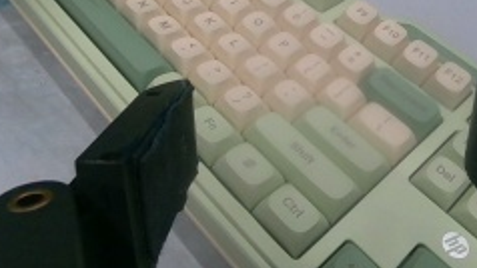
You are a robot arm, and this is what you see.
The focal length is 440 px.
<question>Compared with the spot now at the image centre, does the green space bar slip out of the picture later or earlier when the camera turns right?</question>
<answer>earlier</answer>
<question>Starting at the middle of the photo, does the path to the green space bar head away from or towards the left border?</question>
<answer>towards</answer>
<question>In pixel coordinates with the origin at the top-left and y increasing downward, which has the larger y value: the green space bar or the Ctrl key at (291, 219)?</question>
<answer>the Ctrl key</answer>
